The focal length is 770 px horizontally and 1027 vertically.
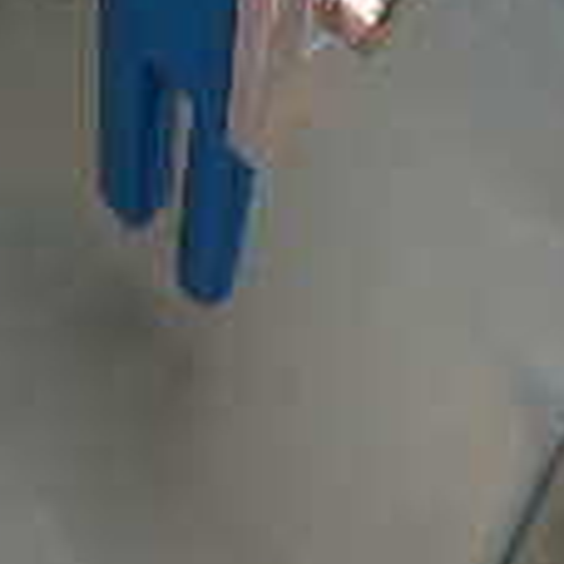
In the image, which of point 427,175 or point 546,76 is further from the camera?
point 546,76

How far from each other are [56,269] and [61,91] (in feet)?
0.17

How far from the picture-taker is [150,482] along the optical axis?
188mm

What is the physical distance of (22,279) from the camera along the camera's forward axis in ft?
0.67

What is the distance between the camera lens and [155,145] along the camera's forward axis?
171 mm

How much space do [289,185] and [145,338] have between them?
5.9 centimetres

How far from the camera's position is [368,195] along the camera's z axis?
0.24m

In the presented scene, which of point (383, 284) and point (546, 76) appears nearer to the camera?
point (383, 284)

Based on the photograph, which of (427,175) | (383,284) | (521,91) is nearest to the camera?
(383,284)

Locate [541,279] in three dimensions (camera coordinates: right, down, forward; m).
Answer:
(0.072, -0.001, 0.237)

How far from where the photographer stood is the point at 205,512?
0.616 feet

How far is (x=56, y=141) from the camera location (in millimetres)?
224

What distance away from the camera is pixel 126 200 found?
0.18 m

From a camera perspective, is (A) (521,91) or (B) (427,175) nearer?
(B) (427,175)

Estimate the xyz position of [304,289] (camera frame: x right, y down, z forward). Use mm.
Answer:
(5, 1, 220)

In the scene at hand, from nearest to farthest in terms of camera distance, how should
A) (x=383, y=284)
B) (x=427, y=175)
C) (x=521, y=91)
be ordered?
(x=383, y=284), (x=427, y=175), (x=521, y=91)

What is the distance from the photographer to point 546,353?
0.23 metres

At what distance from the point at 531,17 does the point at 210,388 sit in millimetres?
165

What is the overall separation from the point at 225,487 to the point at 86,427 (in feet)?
0.12

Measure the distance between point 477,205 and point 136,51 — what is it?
0.13 meters

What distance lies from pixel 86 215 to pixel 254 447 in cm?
6.8

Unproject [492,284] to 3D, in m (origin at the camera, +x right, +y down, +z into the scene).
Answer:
(0.058, 0.000, 0.233)

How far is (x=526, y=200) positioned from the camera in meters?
0.25
